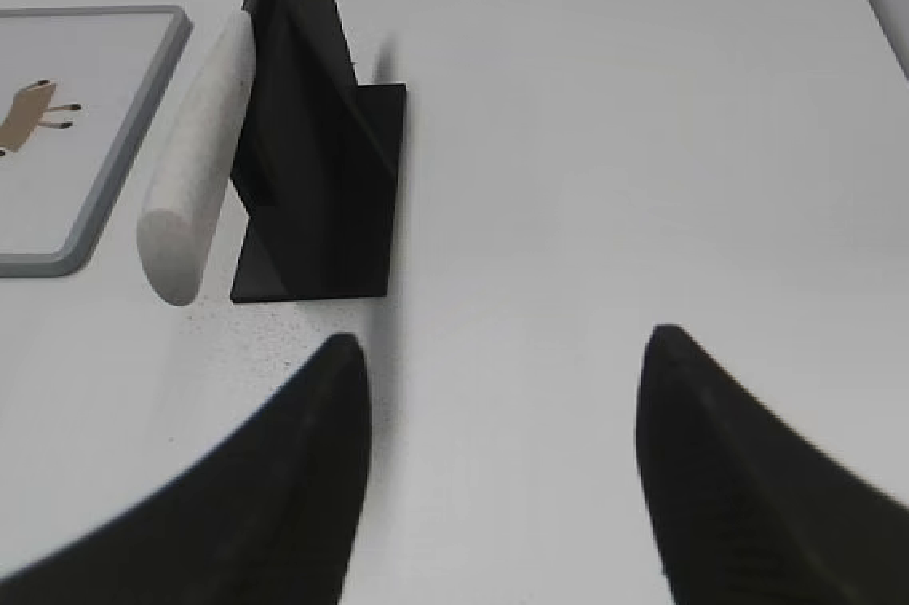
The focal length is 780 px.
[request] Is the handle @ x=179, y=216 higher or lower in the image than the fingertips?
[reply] higher
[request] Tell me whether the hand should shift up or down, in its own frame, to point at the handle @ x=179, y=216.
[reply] down
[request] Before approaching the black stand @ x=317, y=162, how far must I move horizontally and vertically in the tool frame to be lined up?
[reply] left: 0.087 meters, then down: 0.056 meters
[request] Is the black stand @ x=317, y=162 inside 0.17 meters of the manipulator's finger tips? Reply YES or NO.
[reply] NO
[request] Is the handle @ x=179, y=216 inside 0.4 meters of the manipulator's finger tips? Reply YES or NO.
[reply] YES
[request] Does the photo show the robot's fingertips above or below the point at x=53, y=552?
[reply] above
